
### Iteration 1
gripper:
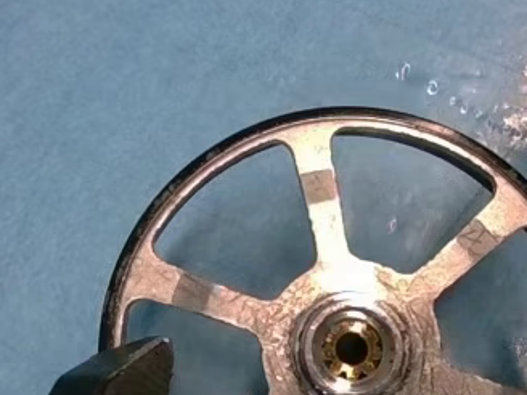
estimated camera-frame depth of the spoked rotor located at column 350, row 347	97 mm

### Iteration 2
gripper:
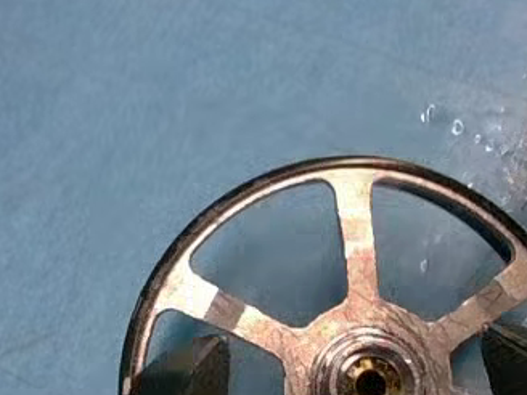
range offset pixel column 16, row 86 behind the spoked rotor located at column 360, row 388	100 mm

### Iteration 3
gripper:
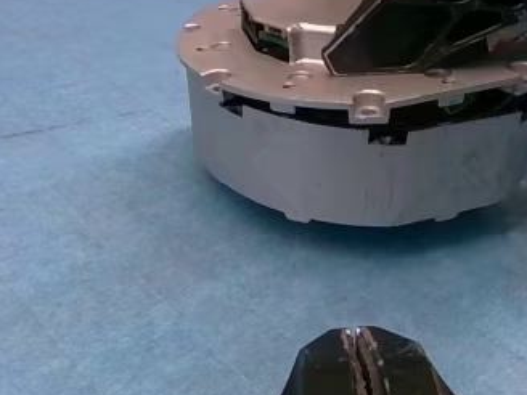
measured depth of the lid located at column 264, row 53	152 mm
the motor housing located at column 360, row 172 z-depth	140 mm
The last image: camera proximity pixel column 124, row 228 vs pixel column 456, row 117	Pixel column 456, row 117
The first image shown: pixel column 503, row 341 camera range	131 mm
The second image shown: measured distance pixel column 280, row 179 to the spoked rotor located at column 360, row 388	48 mm
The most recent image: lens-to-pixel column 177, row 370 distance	122 mm
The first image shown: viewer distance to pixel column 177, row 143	162 mm
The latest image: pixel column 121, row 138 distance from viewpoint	202 mm
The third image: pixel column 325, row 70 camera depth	140 mm
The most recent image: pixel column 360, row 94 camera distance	129 mm
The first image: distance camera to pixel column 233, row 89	170 mm
